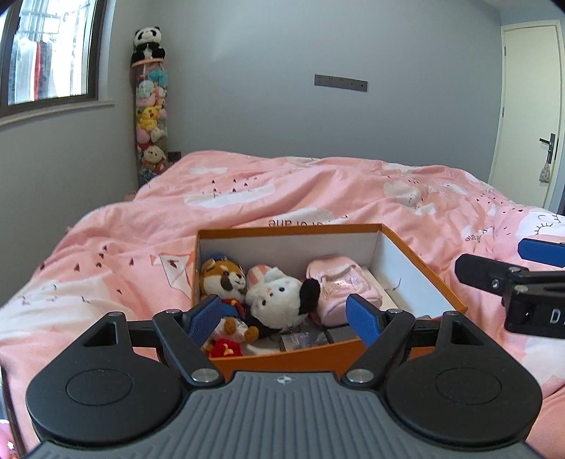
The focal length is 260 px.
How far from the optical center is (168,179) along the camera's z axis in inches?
31.41

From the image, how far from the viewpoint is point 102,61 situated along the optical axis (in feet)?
3.86

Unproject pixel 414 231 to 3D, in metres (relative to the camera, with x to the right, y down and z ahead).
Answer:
(0.307, -0.013, 0.564)

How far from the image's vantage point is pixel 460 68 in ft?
5.15

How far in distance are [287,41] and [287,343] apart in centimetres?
207.0

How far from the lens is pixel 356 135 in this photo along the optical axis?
1928mm

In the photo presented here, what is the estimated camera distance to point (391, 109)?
5.962 feet

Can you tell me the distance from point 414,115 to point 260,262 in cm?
208.8

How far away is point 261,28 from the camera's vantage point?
1553 mm

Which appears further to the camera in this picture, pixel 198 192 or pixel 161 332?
pixel 198 192

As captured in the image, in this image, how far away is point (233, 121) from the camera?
189.4cm

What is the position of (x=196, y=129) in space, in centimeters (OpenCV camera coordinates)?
(-69.6, -85.6, 191.2)

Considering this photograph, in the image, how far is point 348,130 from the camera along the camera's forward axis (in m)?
1.92

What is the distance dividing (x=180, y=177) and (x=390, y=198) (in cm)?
65.6

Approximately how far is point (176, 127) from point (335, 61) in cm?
136.7

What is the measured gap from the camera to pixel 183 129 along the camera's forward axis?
1.91m

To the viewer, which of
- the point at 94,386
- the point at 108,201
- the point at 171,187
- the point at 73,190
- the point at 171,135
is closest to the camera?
the point at 94,386

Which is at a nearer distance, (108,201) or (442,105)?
(108,201)

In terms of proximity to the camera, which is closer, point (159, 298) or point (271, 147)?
point (159, 298)

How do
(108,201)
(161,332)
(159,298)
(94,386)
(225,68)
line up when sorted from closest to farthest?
(94,386) → (161,332) → (159,298) → (108,201) → (225,68)

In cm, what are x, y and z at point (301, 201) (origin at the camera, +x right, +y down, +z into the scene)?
(4.3, -8.2, 61.3)

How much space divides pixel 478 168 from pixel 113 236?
2.79m

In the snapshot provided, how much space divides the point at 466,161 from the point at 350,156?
1175 mm
